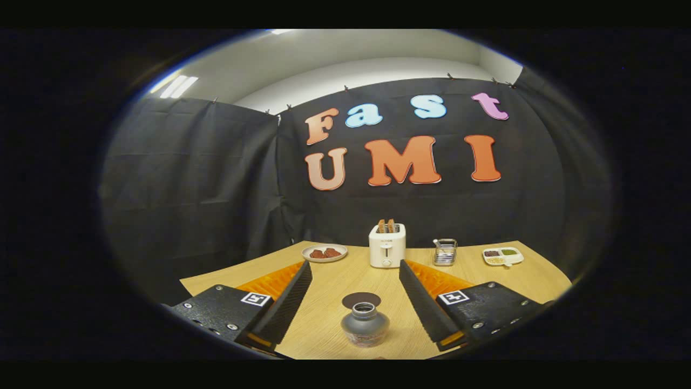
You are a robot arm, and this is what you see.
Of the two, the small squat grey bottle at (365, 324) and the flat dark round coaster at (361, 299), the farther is the flat dark round coaster.
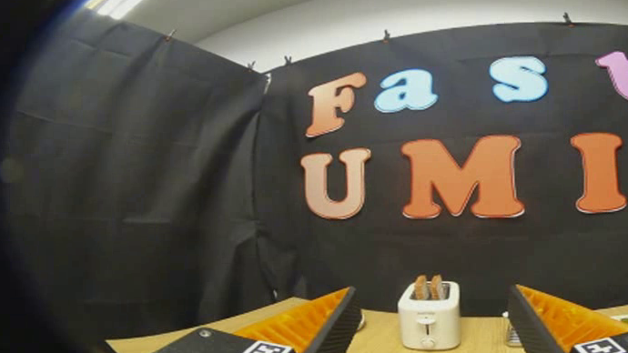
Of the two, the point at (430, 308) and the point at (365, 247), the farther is the point at (365, 247).
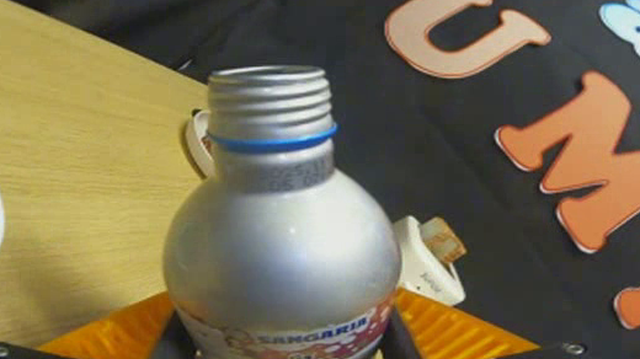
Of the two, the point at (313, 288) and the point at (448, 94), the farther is the point at (448, 94).
